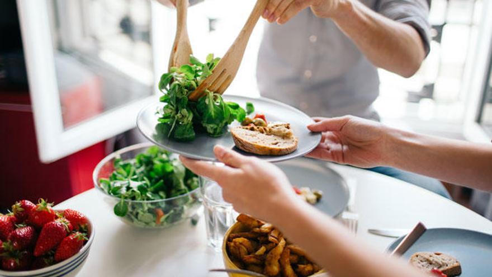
width of the glass salad bowl at x=148, y=186 in scene: 7 inches.
distance camera to the glass salad bowl at x=148, y=186: 48 inches.
physical length of the slice of bread at x=263, y=140: 4 inches.
